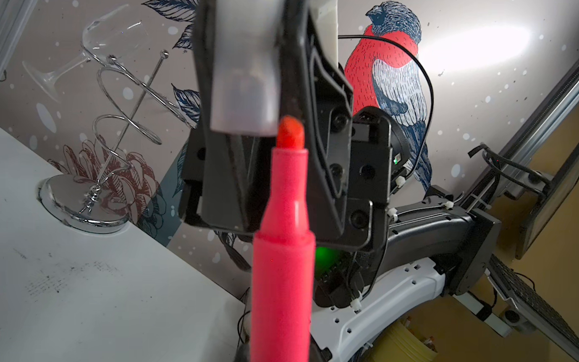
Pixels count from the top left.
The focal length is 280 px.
Give me the depth of the spot at (78, 195).
Answer: ~50.2 cm
Now determine: the spot at (120, 198) or the spot at (170, 263), which is farther from the camera?
Answer: the spot at (120, 198)
Which is farther out, the spot at (449, 178) or the spot at (293, 40)?
Answer: the spot at (449, 178)
Estimate the camera's range to the spot at (465, 92).
Answer: ~62.1 cm
Estimate the distance from the camera to the spot at (189, 13).
Answer: ~57.2 cm
